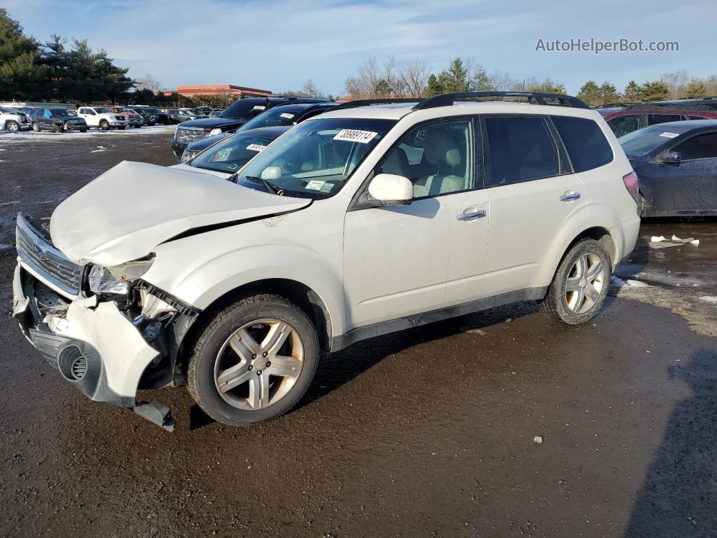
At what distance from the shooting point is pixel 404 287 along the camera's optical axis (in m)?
3.94

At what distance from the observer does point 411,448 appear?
11.0ft

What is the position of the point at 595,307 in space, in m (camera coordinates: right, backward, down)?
(2.12, -5.16, 0.34)

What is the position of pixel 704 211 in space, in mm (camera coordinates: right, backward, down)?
(5224, -8688, -867)

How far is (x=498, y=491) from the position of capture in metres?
2.97

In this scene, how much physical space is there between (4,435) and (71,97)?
6487 centimetres

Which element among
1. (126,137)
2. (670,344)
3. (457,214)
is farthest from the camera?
(126,137)

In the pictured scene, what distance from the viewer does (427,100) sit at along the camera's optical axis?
423cm

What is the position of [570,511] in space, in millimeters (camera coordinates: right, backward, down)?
(1037, -2812, 1184)

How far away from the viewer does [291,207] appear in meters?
3.50

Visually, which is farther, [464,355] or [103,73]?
[103,73]

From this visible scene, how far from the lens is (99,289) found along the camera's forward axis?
3.08 meters

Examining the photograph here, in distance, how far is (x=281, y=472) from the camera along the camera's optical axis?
3100 millimetres

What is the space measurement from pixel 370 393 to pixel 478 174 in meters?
1.78

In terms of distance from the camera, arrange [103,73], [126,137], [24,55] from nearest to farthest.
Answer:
[126,137] → [24,55] → [103,73]

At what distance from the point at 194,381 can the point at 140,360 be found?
0.34 meters

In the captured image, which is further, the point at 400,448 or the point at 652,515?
the point at 400,448

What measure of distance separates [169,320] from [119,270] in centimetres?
39

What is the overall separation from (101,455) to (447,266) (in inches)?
98.3

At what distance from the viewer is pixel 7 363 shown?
4.26 m

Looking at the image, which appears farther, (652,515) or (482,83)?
(482,83)

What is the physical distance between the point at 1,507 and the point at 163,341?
107 centimetres

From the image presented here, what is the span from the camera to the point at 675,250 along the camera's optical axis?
7.91m
